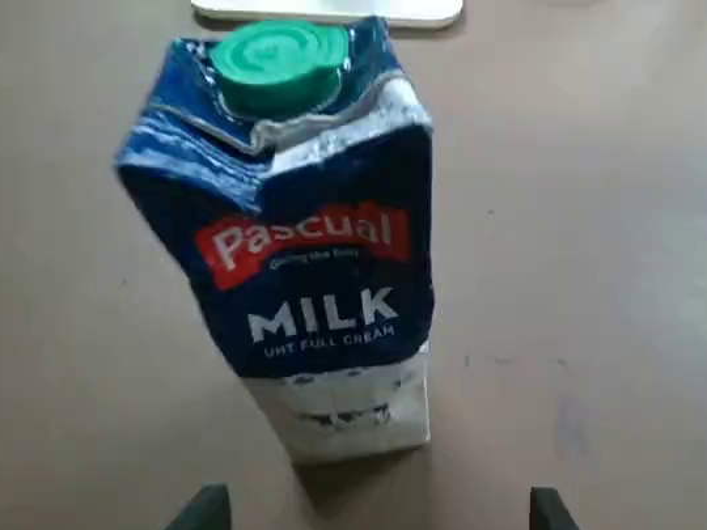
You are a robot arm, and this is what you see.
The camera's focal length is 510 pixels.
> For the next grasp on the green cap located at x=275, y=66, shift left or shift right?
Left.
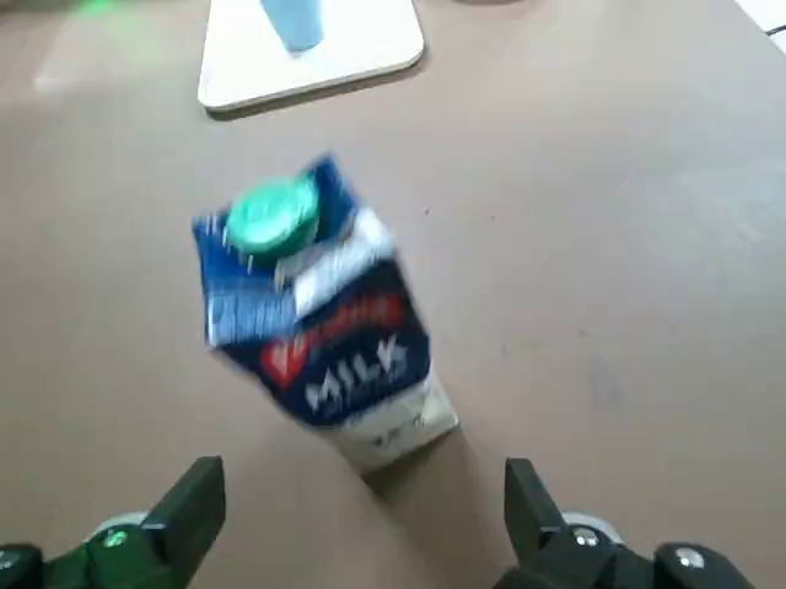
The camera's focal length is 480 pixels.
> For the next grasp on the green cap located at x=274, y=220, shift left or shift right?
Left.
